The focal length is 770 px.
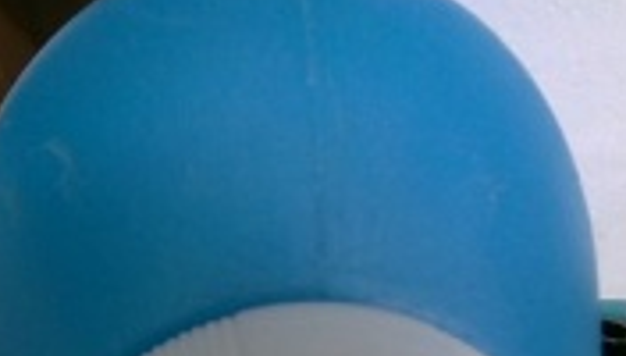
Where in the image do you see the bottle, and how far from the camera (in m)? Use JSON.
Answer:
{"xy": [268, 172], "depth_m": 0.084}

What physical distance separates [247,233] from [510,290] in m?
0.032

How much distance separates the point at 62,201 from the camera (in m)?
0.082

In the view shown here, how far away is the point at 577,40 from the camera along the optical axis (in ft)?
1.303

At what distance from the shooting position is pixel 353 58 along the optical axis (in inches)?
3.60

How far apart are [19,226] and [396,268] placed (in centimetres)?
4.2

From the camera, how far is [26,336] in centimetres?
8.0

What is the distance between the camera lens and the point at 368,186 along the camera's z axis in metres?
0.087

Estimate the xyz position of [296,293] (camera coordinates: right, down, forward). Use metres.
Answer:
(-0.002, 0.012, 0.081)

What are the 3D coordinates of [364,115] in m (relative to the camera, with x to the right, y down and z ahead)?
(0.005, -0.007, 0.089)

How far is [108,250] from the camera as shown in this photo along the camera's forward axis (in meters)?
0.080

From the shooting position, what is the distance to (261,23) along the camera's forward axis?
0.090 meters

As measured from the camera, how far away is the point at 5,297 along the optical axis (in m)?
0.082

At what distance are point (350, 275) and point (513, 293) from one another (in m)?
0.021
